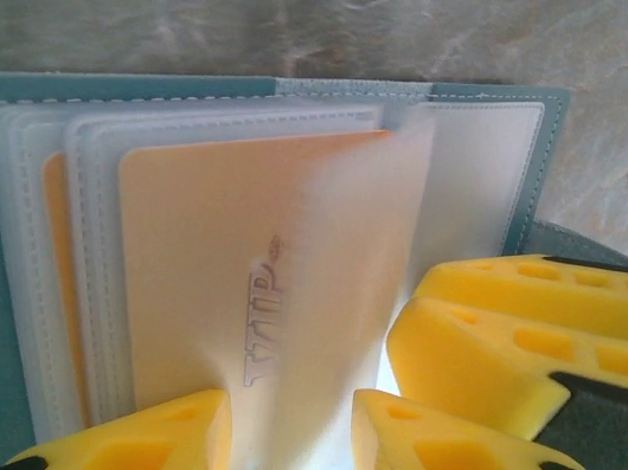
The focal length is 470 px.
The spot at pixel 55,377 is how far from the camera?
approx. 7.3cm
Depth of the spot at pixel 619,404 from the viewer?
approx. 7.1cm
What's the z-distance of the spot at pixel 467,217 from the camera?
approx. 13.8cm
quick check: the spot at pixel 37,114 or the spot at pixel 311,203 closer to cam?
the spot at pixel 37,114
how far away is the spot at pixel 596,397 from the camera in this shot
approx. 7.2cm
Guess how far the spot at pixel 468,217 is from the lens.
approx. 13.8cm
